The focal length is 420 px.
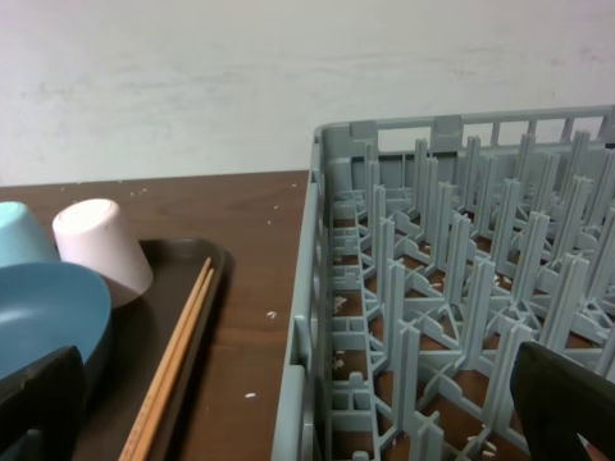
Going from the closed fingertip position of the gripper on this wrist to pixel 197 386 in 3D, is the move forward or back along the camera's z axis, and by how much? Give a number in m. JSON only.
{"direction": "forward", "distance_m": 0.202}

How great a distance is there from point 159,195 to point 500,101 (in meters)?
0.48

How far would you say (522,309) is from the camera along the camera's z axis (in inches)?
12.82

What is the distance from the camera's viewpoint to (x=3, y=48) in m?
0.56

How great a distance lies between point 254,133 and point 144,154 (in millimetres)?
174

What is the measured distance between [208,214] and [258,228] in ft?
0.27

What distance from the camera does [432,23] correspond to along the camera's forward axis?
511mm

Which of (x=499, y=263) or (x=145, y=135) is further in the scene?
(x=145, y=135)

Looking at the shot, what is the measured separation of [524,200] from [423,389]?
276 mm

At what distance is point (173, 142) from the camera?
61.2 cm

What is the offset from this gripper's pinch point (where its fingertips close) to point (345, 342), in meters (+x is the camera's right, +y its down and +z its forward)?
(0.030, 0.051, 0.224)

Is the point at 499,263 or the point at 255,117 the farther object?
the point at 255,117

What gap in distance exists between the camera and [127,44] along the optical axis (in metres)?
0.55

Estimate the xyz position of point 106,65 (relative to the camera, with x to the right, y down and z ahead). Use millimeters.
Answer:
(-275, -226, 561)

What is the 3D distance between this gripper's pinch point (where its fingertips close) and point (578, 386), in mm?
54

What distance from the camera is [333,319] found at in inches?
13.13

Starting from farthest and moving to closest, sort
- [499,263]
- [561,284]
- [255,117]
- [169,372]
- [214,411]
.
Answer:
1. [255,117]
2. [499,263]
3. [169,372]
4. [214,411]
5. [561,284]

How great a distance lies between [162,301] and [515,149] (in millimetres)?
411

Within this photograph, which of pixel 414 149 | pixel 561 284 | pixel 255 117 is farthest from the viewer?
pixel 255 117

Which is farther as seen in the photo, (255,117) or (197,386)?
(255,117)

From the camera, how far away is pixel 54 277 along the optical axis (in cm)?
35.1

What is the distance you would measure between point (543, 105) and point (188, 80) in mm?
476

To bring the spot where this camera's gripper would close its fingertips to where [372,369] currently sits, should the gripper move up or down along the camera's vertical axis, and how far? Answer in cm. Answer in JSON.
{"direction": "down", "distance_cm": 6.3}

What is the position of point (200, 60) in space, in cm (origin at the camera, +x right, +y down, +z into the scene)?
(-14.3, -22.7, 55.1)

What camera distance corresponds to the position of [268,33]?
52.9cm

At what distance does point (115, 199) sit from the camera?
1.924 ft

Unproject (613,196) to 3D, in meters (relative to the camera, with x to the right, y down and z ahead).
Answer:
(0.325, -0.036, 0.444)
